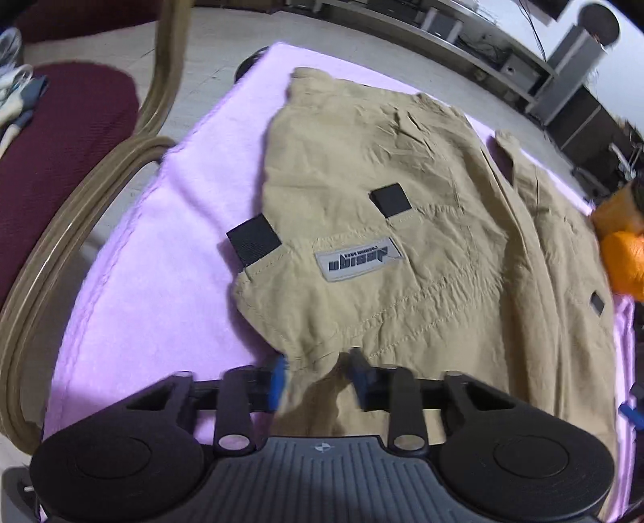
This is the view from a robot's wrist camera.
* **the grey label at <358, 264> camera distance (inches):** 7.3
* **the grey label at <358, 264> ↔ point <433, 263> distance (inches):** 2.2
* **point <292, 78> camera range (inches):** 10.6
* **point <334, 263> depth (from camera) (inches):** 7.1
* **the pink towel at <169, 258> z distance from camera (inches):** 6.3
